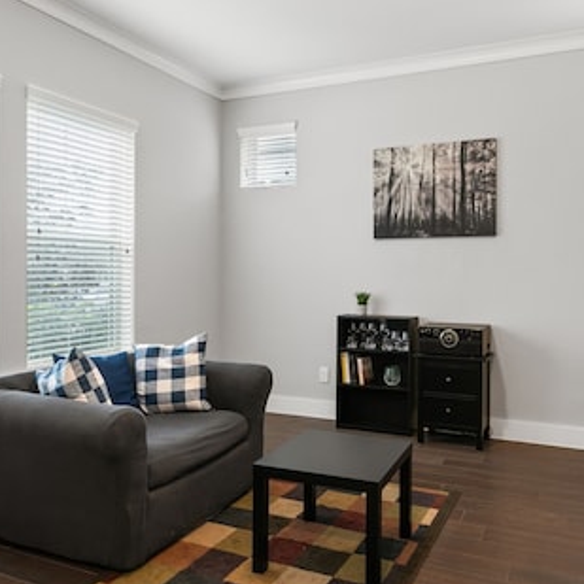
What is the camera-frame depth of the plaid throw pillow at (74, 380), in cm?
277.3
